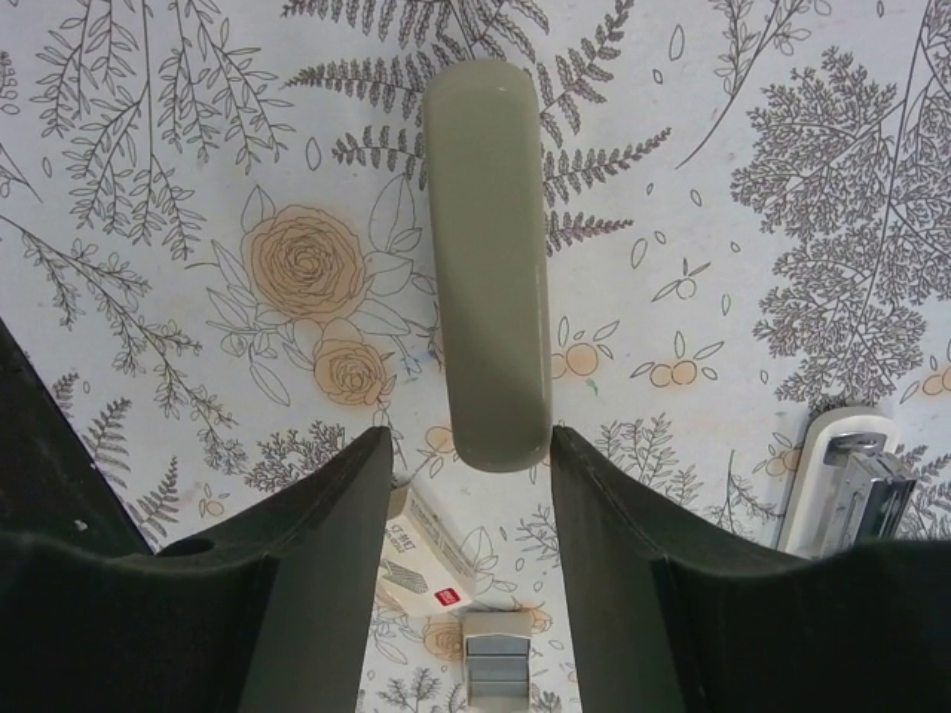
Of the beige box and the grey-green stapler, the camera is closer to the grey-green stapler.
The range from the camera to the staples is 10.3 in.
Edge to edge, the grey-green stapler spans 1.1 in.
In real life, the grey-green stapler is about 4.1 in long.
